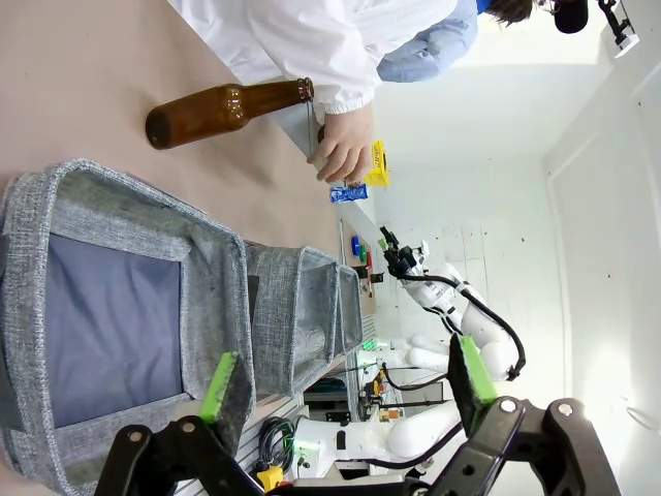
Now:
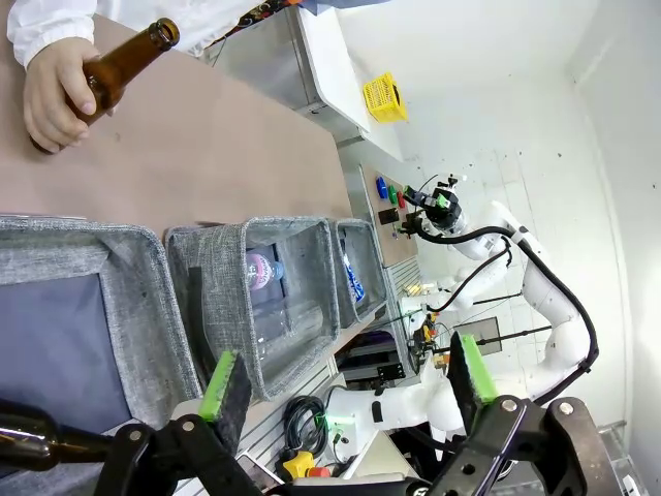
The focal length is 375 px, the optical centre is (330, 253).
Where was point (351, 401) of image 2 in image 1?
[318, 429]
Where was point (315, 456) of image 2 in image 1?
[283, 472]
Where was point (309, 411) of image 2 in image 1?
[280, 432]
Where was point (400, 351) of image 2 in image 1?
[350, 400]
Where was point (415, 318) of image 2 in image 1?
[369, 371]
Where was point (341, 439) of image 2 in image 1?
[303, 463]
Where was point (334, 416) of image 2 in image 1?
[300, 441]
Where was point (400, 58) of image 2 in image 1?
[392, 127]
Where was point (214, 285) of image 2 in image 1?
[267, 293]
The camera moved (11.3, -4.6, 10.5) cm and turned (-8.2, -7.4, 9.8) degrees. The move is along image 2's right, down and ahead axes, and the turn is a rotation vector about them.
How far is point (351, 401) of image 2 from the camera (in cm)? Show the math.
Same point in image 1: (318, 429)
Lens distortion: too large to triangulate
Depth by eye: about 93.8 cm
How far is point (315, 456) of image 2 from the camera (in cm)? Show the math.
Same point in image 1: (283, 472)
Lens distortion: too large to triangulate
Depth by eye: about 82.1 cm
